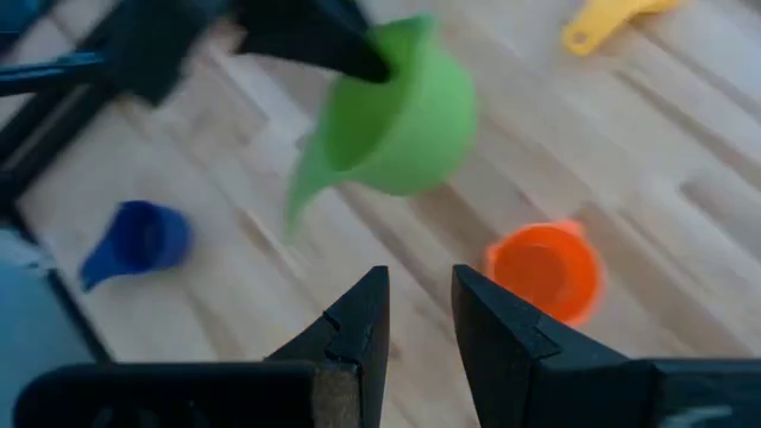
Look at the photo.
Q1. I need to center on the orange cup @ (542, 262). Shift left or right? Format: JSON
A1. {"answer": "right"}

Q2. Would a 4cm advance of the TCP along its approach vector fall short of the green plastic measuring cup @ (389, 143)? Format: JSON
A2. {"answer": true}

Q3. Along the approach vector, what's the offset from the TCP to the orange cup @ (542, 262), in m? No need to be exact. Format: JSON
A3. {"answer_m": 0.22}

